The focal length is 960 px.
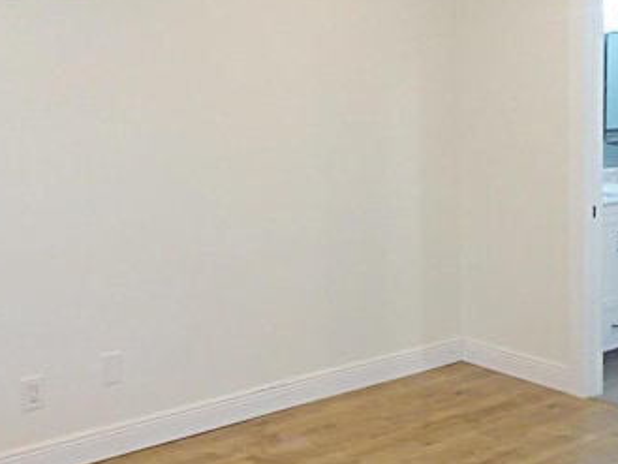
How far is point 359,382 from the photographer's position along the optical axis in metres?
4.66

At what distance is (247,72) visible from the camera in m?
4.09

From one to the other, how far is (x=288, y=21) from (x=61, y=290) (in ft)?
5.02

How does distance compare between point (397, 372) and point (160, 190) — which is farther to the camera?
point (397, 372)

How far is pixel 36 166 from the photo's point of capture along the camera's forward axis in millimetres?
3551

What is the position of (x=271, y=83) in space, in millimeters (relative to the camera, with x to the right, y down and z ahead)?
(-164, -647, 4176)

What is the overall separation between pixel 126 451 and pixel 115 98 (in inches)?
56.3

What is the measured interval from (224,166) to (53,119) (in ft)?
2.58

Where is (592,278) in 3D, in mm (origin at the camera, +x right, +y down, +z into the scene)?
(1324, 220, 4462)

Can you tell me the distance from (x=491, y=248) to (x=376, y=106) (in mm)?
967

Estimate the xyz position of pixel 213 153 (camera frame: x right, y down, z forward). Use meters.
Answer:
(-0.40, -0.33, 4.02)

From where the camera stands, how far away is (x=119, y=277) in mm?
3816

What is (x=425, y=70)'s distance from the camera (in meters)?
4.76

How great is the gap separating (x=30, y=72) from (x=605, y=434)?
2.74 meters

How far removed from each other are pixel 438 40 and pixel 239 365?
1910 mm

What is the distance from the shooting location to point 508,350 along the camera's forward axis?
4.86m

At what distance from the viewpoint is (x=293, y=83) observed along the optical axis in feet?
14.0

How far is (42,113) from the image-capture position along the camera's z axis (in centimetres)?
355

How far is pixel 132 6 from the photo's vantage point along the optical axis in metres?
3.73

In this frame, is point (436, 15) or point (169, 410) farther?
point (436, 15)
